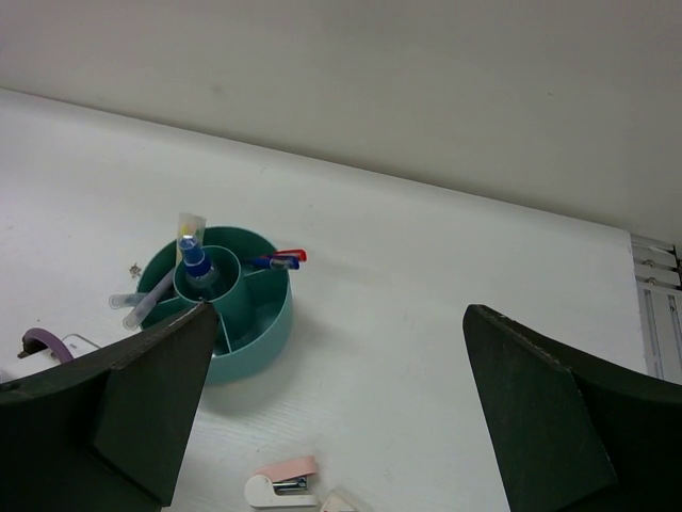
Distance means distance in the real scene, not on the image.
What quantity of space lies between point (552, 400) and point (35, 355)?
319mm

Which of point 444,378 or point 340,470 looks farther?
point 444,378

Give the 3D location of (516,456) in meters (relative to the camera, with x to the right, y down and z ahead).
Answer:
(0.045, 0.051, 0.105)

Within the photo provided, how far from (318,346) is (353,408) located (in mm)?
78

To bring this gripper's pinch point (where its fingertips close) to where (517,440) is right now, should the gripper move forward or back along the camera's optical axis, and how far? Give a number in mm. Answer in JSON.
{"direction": "back", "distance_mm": 45}

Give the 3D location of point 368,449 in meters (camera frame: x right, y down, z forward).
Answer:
(0.030, 0.193, 0.413)

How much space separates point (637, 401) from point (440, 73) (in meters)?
0.481

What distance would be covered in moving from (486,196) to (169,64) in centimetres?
48.5

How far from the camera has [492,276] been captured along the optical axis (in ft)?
1.737

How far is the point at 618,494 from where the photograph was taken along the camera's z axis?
0.223 ft

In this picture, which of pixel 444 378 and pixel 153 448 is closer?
pixel 153 448

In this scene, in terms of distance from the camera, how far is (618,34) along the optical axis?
15.64 inches

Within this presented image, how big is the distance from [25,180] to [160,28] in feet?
0.984

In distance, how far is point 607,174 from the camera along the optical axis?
0.523 meters

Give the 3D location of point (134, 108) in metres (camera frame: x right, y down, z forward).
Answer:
(-0.325, -0.234, 0.668)

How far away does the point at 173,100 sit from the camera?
631mm

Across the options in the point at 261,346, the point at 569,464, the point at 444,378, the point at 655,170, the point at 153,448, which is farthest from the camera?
the point at 655,170

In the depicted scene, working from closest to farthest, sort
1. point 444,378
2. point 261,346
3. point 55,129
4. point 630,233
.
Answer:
1. point 261,346
2. point 444,378
3. point 630,233
4. point 55,129

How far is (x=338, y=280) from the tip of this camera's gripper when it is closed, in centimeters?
37.4

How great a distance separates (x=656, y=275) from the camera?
55.7 cm

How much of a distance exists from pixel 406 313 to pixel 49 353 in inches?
13.85

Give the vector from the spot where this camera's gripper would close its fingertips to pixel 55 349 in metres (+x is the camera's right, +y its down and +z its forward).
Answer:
(-0.192, 0.044, 0.134)

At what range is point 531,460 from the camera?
0.317ft

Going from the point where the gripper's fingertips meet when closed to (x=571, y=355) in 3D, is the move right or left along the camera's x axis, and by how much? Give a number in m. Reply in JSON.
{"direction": "right", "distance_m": 0.052}

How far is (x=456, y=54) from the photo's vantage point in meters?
0.457

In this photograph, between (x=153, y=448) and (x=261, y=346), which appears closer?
(x=153, y=448)

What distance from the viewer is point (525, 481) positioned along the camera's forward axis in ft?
0.326
